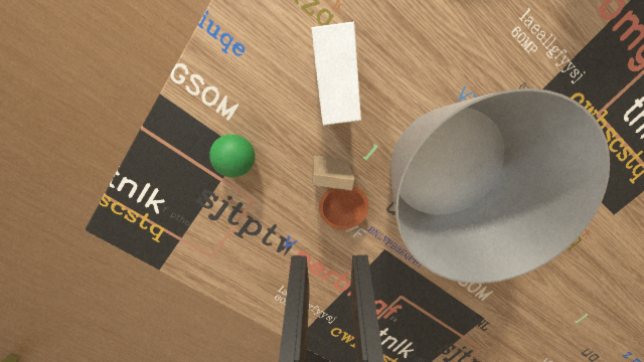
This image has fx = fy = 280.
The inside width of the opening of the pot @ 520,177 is 159 millimeters.
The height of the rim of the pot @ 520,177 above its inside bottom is 91 millimeters.
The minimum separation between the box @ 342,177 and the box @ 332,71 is 44 millimeters.
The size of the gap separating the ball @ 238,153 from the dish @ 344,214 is 78 millimeters.
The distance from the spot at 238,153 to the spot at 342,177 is 98 millimeters.
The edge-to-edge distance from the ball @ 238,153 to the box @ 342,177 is 59 millimeters.
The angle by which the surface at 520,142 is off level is 78 degrees.
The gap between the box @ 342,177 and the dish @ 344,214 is 11 millimeters.
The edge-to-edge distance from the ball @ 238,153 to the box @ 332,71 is 74 millimeters.
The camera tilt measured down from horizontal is 70 degrees.
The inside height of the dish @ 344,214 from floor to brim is 13 millimeters.
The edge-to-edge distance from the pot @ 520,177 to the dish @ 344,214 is 29 millimeters.
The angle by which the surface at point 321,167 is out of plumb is 0 degrees.
